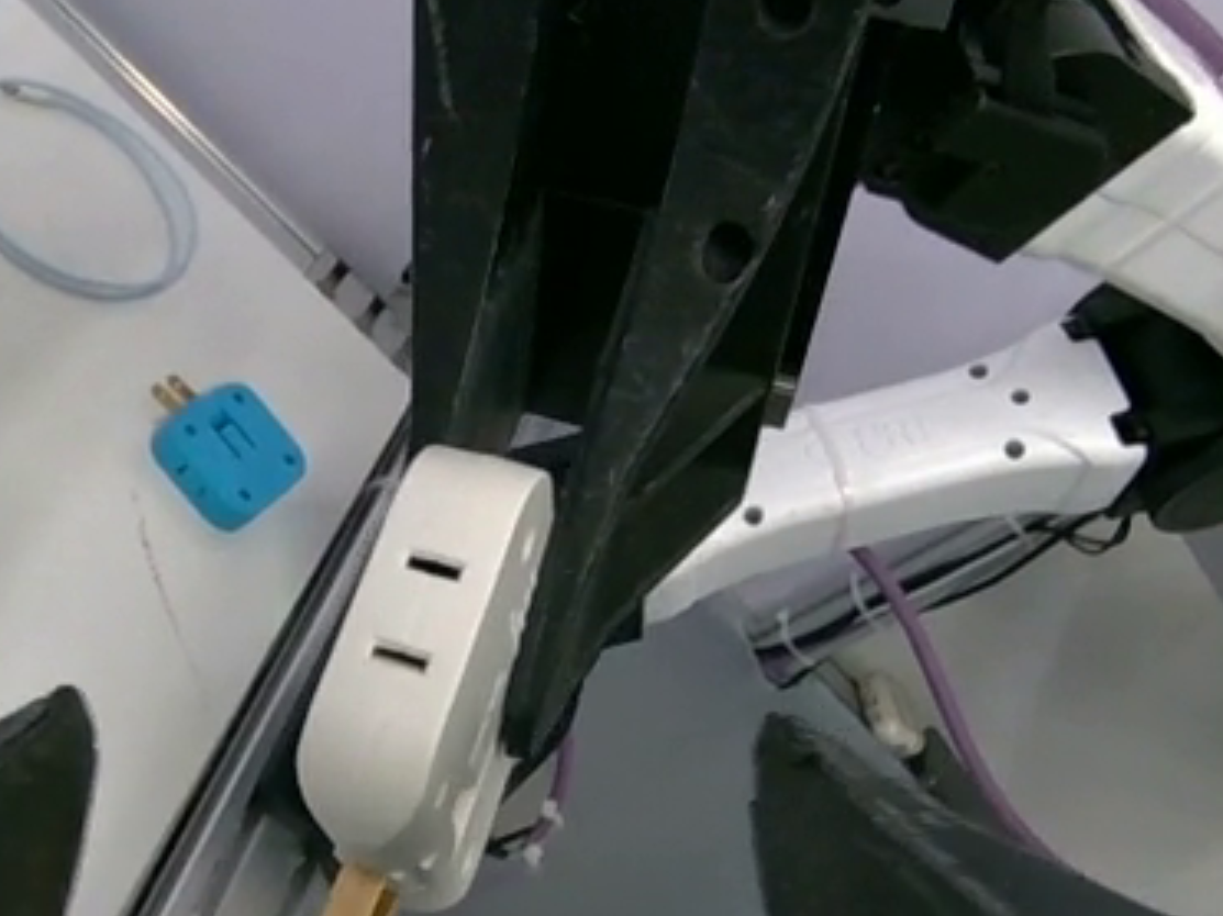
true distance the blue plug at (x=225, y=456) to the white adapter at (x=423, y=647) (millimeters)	426
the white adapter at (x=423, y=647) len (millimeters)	56
